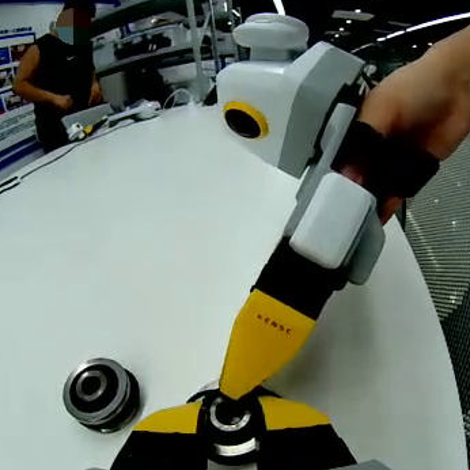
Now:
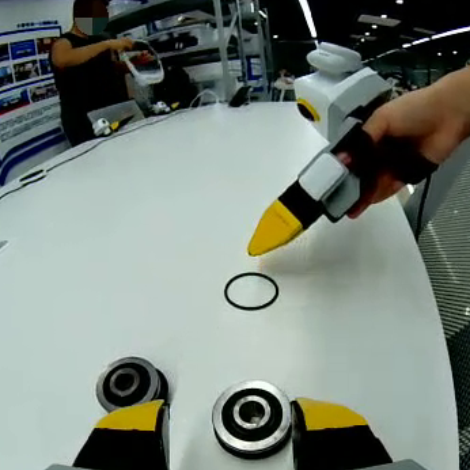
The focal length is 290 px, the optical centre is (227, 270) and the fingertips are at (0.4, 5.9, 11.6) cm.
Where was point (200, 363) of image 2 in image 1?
[173, 363]
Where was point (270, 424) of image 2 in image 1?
[249, 426]
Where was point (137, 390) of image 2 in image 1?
[105, 394]
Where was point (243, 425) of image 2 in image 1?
[221, 428]
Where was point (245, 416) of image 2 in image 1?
[223, 417]
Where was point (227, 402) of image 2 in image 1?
[204, 403]
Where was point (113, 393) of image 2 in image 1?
[80, 398]
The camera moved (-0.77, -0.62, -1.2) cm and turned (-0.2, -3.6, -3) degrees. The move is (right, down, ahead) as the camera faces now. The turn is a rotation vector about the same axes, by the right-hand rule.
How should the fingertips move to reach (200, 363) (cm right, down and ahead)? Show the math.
Match in image 1: (173, 363)
Lens distortion: too large to triangulate
Depth: about 18.6 cm
Right of the camera: about -1.8 cm
Down from the camera: about 6.2 cm
From the fingertips = (right, down, depth) - fingertips = (-1.8, 6.2, 18.6) - (0.4, 5.9, 11.6) = (-2.2, 0.3, 7.0) cm
Would closing now pinch that exact spot? no
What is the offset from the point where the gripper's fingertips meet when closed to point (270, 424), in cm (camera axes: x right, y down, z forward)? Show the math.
Match in image 1: (249, 426)
Lens distortion: too large to triangulate
Depth: about 12.9 cm
Right of the camera: about 2.2 cm
Down from the camera: about 7.7 cm
From the fingertips = (right, down, depth) - fingertips = (2.2, 7.7, 12.9) - (0.4, 5.9, 11.6) = (1.8, 1.8, 1.3) cm
Would closing now pinch that exact spot? no
